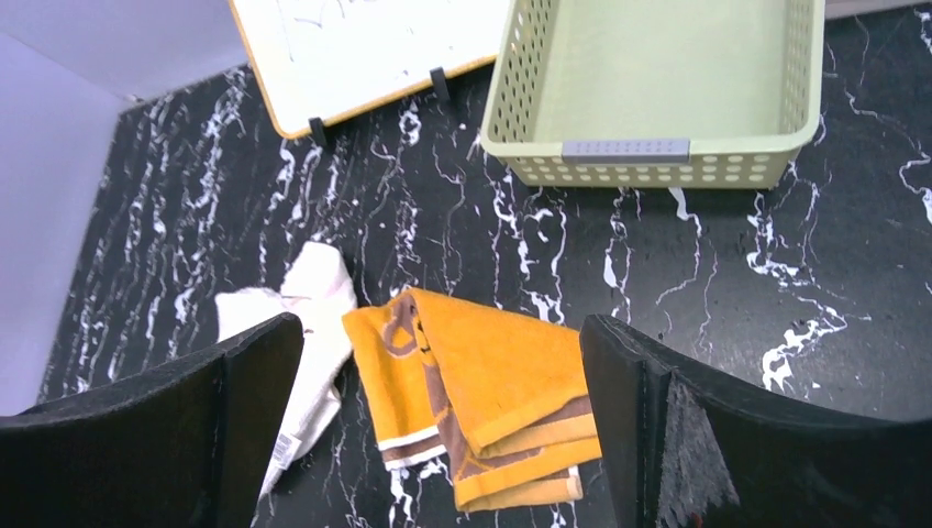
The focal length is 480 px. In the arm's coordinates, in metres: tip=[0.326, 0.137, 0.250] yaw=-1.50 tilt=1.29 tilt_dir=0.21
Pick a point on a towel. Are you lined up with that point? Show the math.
Towel: pixel (477, 395)
Spot straight below the gripper: (593, 399)
Error right in the picture: about -0.074 m
Error up in the picture: about 0.003 m
Picture right, in the arm's axes = (cos(yaw), sin(yaw)) = (cos(-1.50), sin(-1.50)) = (0.071, -0.997)
Picture up, in the arm's axes = (-sin(yaw), cos(yaw)) = (0.997, 0.071)
Move = error right * picture right + error up * picture up = -0.074 * (0.071, -0.997) + 0.003 * (0.997, 0.071) = (-0.002, 0.074) m
New position = tip + move = (0.326, 0.137) + (-0.002, 0.074) = (0.324, 0.211) m
Distance to move = sqrt((-0.002)^2 + 0.074^2) = 0.074 m
Lined up (within 0.02 m)? 0.074 >= 0.02, so no
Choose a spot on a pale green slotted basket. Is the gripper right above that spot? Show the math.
Pale green slotted basket: pixel (655, 92)
Spot straight below the gripper: (593, 399)
Error right in the picture: about 0.081 m
Error up in the picture: about 0.240 m
Picture right, in the arm's axes = (cos(yaw), sin(yaw)) = (cos(-1.50), sin(-1.50)) = (0.071, -0.997)
Picture up, in the arm's axes = (-sin(yaw), cos(yaw)) = (0.997, 0.071)
Move = error right * picture right + error up * picture up = 0.081 * (0.071, -0.997) + 0.240 * (0.997, 0.071) = (0.245, -0.064) m
New position = tip + move = (0.326, 0.137) + (0.245, -0.064) = (0.571, 0.073) m
Distance to move = sqrt(0.245^2 + (-0.064)^2) = 0.253 m
Lined up (within 0.02 m)? 0.253 >= 0.02, so no
